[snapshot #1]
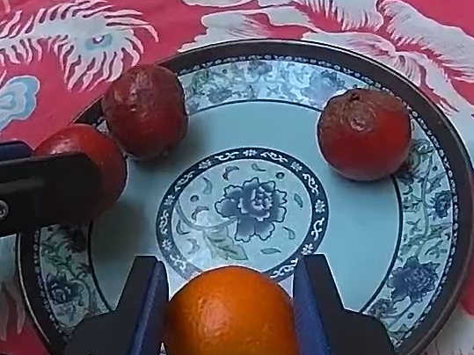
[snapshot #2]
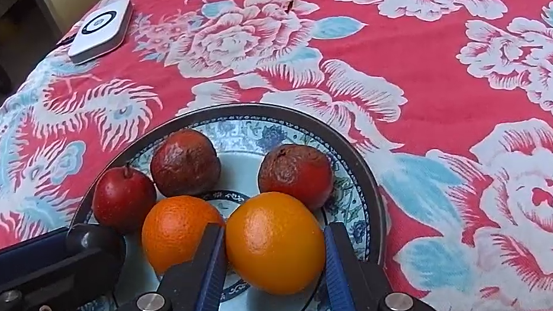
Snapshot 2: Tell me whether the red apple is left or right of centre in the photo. Left
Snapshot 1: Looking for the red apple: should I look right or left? Right
